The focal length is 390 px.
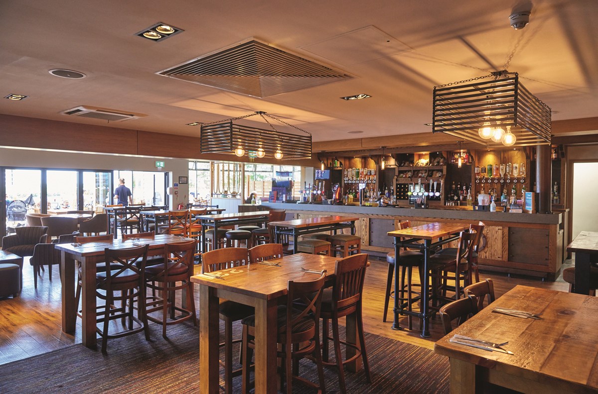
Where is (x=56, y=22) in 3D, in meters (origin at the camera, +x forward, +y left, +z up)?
(2.83, 1.75, 1.26)

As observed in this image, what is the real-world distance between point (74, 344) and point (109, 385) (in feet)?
3.58

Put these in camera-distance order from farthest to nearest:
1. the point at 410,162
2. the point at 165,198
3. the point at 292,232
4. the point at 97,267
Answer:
the point at 165,198 > the point at 410,162 > the point at 292,232 > the point at 97,267

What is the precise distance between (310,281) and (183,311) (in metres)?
2.51

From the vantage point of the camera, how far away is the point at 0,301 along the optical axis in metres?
5.59

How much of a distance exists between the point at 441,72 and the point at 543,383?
3.41 meters

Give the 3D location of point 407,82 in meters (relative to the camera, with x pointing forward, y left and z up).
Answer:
(4.52, -1.25, 1.32)

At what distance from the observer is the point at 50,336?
4.24 metres

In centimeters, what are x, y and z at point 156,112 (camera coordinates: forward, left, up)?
(635, 230, 138)

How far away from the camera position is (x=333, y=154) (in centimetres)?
1252

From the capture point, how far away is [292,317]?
2922mm

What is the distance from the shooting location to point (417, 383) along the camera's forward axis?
326 centimetres

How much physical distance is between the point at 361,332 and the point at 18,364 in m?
3.10

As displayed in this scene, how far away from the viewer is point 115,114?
6.32 metres

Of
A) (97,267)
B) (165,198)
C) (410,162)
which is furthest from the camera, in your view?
(165,198)

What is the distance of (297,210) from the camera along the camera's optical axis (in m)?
9.86

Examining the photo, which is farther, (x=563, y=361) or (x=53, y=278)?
(x=53, y=278)

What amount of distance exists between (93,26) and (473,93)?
12.7 feet

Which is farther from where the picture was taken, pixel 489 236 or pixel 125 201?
pixel 125 201

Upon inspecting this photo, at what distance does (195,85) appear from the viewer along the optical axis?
4.66 metres

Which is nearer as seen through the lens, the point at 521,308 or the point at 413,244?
the point at 521,308

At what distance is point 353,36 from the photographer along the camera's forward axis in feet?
10.2

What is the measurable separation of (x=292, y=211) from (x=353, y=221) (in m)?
2.74
